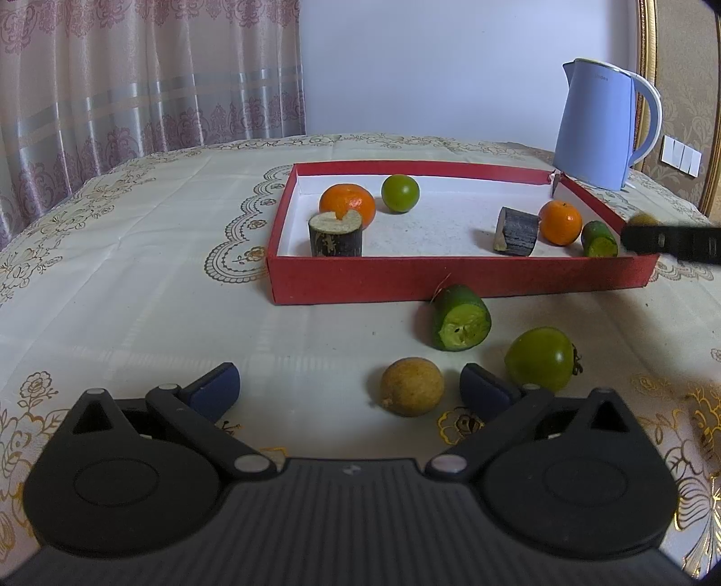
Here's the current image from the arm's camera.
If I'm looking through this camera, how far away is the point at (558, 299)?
about 19.8 cm
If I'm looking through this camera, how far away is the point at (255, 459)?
about 6.2 cm
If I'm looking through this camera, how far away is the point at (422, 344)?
about 16.9 cm
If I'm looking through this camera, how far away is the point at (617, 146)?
about 40.3 cm
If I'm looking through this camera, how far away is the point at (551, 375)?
about 12.6 cm
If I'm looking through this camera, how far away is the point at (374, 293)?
about 19.2 cm
